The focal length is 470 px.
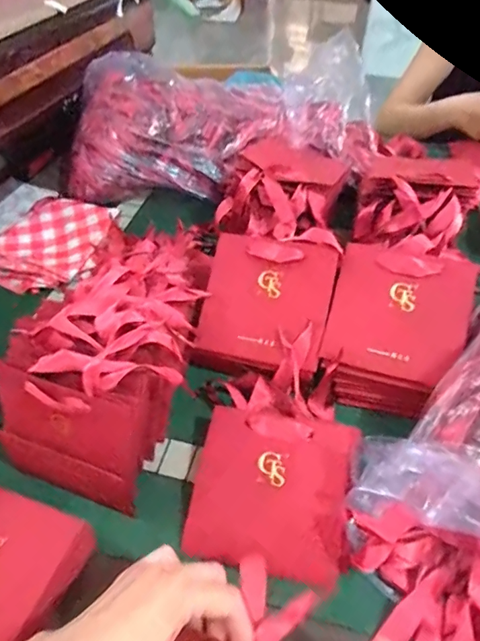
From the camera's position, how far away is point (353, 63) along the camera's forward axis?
28.61 inches

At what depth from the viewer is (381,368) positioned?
49.1 centimetres

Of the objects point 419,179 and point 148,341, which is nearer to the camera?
point 148,341

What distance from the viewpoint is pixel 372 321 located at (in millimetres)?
504

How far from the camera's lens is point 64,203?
28.70 inches

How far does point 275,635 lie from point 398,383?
0.862ft

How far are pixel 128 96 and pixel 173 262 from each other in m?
0.335

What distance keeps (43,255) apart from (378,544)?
1.803 feet

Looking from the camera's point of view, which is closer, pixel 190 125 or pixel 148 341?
pixel 148 341

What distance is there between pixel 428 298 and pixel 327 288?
0.348 ft

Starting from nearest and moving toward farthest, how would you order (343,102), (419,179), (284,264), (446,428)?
1. (446,428)
2. (284,264)
3. (419,179)
4. (343,102)

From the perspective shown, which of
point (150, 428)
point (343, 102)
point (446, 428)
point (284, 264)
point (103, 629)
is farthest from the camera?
point (343, 102)

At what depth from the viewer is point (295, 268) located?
1.725 feet

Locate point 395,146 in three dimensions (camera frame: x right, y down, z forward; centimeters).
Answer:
(28.7, -32.0, 86.2)

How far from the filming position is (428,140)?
0.869 metres

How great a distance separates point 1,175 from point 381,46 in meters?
1.722

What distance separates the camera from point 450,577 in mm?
385

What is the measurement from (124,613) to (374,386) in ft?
1.049

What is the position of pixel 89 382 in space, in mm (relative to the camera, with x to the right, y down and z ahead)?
(-127, 52, 394)

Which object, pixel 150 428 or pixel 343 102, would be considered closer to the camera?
pixel 150 428

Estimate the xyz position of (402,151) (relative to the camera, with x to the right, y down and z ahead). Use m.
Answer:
(0.303, -0.314, 0.872)

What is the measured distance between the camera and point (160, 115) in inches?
29.27

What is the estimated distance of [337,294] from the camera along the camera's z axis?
0.514 m
